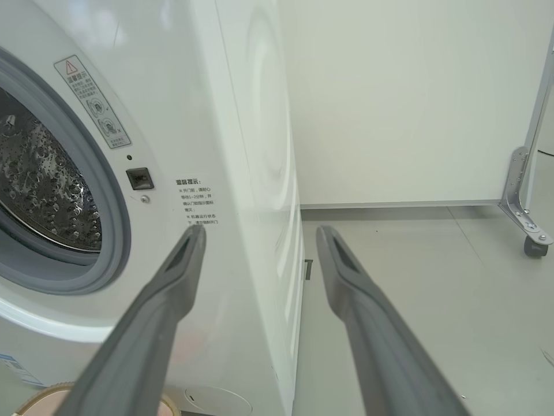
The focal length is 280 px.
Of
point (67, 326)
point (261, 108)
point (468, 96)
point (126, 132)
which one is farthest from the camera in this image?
point (468, 96)

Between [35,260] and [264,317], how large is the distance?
366 millimetres

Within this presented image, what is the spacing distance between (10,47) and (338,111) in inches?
28.13

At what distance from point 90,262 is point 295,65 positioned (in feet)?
2.171

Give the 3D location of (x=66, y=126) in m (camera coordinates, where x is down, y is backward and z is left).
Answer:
(-0.074, -0.237, 0.189)

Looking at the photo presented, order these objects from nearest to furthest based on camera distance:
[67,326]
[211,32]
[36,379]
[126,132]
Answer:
[211,32], [126,132], [67,326], [36,379]

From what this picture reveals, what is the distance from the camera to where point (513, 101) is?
74.7 cm

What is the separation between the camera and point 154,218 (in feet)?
0.911

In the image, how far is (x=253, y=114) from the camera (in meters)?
0.310

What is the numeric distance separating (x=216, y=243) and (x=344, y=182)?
0.702 m

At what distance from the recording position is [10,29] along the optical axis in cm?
20.4

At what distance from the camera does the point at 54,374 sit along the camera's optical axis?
469mm

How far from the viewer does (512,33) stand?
0.678 metres

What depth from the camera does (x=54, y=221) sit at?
42.3 cm

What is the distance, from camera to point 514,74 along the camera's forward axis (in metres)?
0.718

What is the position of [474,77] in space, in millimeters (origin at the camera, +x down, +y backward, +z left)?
(-310, -731, -466)

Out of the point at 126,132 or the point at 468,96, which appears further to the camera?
the point at 468,96

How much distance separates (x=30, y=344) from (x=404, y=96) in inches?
38.08

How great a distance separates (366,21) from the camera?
2.288ft

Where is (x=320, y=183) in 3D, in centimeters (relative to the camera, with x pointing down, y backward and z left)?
(-7.9, -91.6, -12.9)

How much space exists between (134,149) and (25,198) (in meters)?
0.323

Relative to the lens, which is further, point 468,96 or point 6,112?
point 468,96

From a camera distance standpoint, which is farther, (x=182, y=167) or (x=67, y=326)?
(x=67, y=326)
